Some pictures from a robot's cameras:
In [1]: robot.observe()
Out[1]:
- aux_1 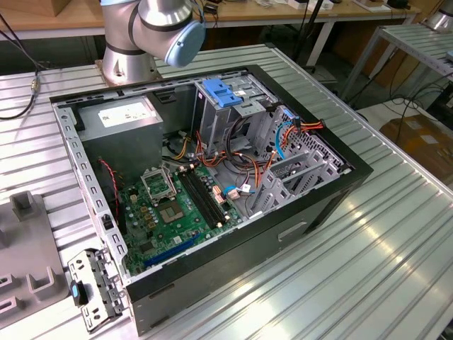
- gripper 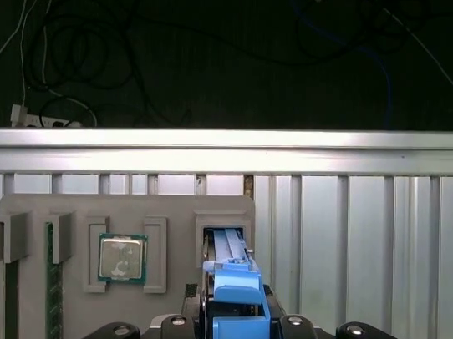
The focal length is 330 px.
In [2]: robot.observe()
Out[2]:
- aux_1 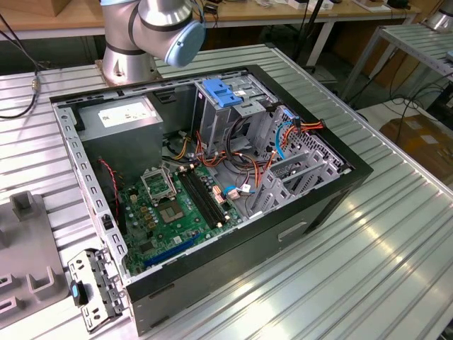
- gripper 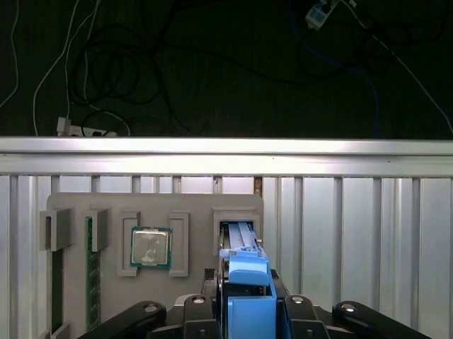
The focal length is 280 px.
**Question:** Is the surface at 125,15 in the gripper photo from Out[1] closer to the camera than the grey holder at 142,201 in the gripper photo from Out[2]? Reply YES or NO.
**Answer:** NO

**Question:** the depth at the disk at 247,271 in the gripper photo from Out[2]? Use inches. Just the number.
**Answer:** 5.1

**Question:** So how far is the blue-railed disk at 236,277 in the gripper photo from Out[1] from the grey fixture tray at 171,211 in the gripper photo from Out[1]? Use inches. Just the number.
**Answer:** 5.4

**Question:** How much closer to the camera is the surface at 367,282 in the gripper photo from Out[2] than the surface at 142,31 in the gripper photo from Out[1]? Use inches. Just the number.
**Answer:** 31.8

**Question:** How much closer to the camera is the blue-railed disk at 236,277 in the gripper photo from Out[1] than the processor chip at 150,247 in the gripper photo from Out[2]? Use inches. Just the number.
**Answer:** 4.7

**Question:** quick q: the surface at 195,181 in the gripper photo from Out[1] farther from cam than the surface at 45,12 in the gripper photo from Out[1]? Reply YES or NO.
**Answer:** NO

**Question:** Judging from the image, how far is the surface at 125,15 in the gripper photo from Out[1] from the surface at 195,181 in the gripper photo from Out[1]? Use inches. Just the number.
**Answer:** 39.9

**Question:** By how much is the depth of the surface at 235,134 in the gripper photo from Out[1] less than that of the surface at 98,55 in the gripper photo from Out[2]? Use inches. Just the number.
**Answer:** 32.5

